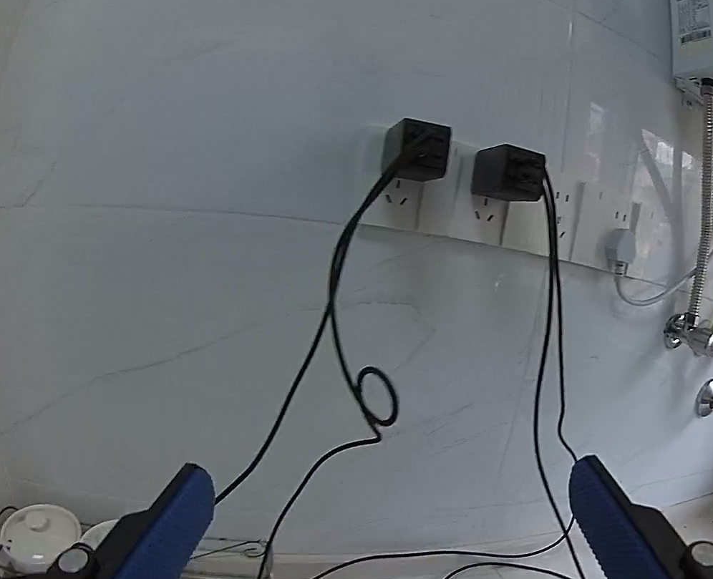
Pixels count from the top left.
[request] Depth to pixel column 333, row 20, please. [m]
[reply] 0.353 m
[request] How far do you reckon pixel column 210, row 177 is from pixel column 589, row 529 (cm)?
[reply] 36.6 cm
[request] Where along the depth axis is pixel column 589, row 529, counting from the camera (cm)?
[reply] 8.1 cm
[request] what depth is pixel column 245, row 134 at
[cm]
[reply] 35.9 cm
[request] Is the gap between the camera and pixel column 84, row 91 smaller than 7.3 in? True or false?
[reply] false
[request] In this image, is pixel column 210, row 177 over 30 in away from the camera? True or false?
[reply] false
